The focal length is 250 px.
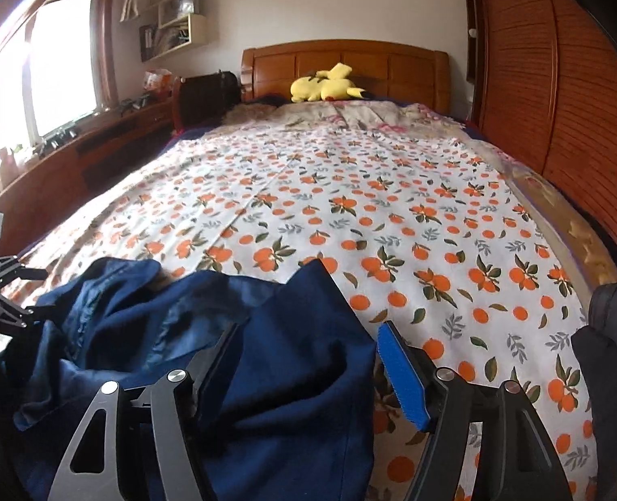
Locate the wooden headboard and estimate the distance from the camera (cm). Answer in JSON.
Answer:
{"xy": [378, 63], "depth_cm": 129.1}

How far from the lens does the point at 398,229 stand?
0.352m

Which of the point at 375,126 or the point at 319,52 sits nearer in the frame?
the point at 375,126

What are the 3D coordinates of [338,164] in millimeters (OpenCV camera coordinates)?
(72, -212, 582)

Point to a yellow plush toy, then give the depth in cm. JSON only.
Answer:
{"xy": [327, 85], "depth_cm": 130.6}

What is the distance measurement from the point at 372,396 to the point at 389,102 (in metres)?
1.530

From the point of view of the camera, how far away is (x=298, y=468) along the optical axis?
9.9cm

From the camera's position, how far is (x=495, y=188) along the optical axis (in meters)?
0.401

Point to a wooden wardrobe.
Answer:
[554, 108]

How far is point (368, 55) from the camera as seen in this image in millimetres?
1281

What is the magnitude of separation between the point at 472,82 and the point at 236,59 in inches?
71.38

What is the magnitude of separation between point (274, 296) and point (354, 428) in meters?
0.119

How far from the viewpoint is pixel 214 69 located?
1.573 metres

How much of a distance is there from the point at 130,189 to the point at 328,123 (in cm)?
91.2

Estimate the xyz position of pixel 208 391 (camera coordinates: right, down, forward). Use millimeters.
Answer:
(-34, 47, 69)

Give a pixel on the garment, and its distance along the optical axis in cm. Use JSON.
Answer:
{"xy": [270, 371], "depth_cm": 14.8}

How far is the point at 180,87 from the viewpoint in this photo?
94.2 cm

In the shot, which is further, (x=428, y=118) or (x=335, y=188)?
(x=428, y=118)

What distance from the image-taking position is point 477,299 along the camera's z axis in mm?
235

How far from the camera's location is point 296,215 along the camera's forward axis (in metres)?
0.395
